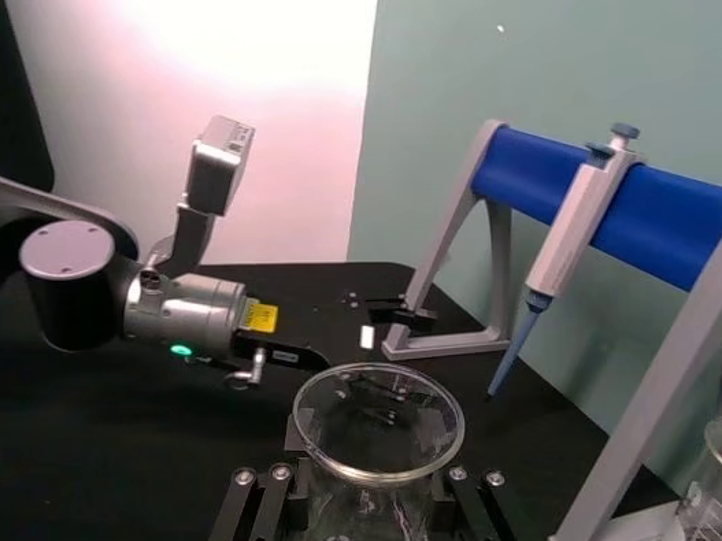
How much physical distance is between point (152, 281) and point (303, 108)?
0.75 m

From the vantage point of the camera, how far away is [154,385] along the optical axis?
1.676 feet

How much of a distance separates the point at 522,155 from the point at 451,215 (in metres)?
0.10

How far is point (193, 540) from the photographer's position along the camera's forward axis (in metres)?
0.36

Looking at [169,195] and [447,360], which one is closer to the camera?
[447,360]

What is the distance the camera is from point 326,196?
1132 millimetres

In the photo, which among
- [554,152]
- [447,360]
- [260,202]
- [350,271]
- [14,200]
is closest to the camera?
[14,200]

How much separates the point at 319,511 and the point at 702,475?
1.034ft

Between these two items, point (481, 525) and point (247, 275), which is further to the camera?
point (247, 275)

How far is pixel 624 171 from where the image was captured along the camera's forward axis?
0.40m

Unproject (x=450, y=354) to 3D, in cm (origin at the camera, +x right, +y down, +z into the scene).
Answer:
(10.6, 10.0, 65.1)

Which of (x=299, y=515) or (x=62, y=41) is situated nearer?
(x=299, y=515)

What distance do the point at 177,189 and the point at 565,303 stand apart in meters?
0.74

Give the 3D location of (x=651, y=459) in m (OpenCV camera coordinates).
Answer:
(0.266, 0.173, 0.505)

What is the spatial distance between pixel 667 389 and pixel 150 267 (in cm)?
34.1

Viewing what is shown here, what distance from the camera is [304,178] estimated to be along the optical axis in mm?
1098

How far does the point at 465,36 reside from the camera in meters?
0.76

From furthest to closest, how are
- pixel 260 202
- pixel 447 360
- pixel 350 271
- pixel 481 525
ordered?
pixel 260 202 > pixel 350 271 > pixel 447 360 > pixel 481 525

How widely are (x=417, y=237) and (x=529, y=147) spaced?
1.353 feet

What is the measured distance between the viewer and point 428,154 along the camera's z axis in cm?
86.3

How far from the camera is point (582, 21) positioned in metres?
0.56

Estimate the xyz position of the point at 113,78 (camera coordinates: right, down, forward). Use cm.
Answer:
(-42.8, -33.1, 90.3)

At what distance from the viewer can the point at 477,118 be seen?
2.426ft
